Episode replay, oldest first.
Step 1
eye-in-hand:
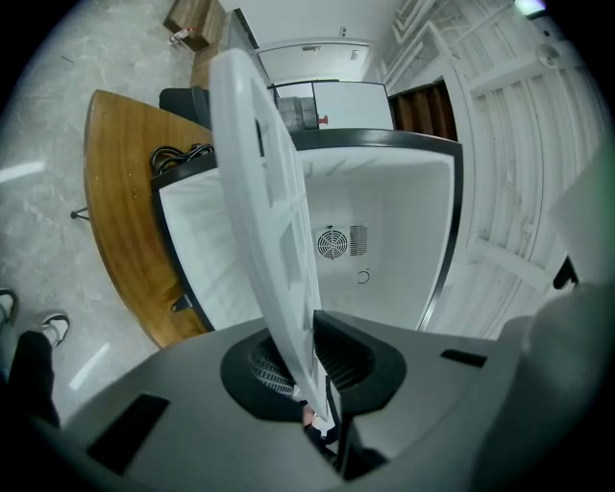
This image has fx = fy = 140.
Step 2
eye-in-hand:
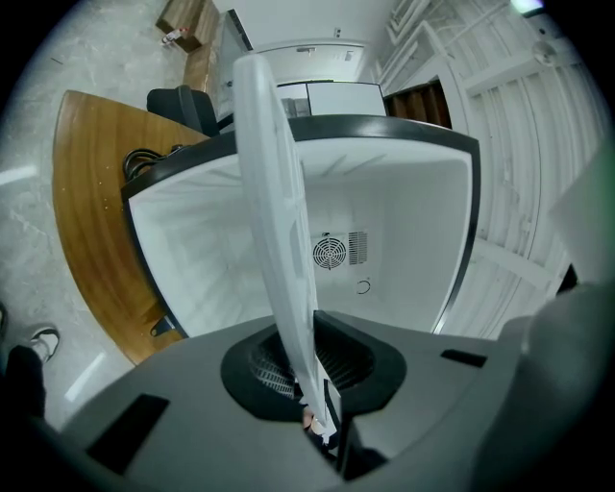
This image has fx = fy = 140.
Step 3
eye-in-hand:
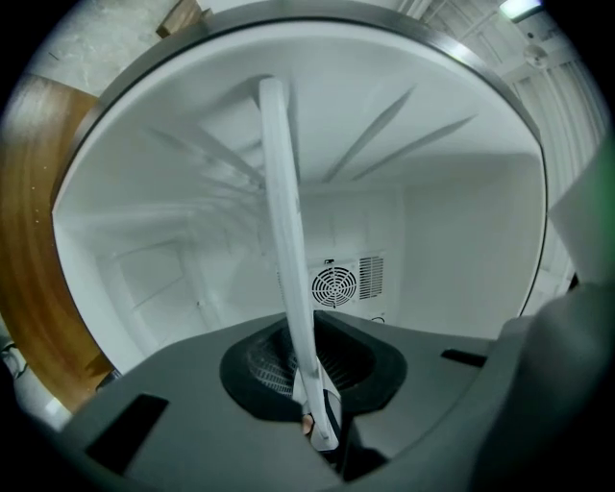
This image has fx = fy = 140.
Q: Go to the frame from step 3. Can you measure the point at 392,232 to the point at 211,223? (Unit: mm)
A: Around 317 mm
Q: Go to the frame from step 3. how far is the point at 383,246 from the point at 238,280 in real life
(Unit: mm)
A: Around 268 mm
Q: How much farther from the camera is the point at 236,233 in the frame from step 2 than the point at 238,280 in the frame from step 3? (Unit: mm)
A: 90 mm
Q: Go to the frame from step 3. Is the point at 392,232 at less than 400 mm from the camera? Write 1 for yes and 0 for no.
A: 1
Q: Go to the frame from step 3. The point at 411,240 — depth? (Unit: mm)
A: Around 240 mm
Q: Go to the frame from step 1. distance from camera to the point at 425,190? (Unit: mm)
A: Around 184 mm
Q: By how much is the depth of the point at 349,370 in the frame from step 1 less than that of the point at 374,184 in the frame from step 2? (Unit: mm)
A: 231 mm
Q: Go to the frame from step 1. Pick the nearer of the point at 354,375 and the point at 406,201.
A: The point at 354,375
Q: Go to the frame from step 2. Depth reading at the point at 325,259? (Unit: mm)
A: Around 374 mm
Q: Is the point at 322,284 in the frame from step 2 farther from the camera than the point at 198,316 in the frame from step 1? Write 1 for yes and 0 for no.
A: 1
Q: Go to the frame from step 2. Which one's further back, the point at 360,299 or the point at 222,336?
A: The point at 360,299
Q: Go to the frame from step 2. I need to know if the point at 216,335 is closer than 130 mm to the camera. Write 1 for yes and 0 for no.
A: 1
